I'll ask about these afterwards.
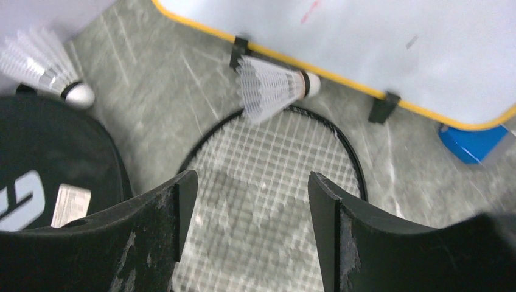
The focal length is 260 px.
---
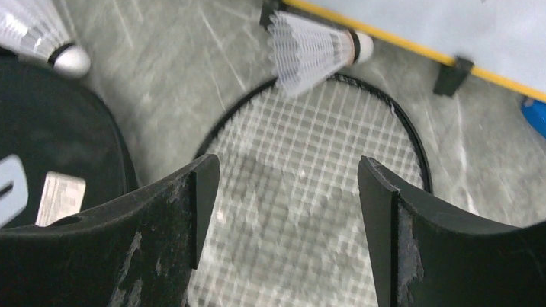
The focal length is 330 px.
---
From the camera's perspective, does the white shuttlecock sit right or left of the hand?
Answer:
Left
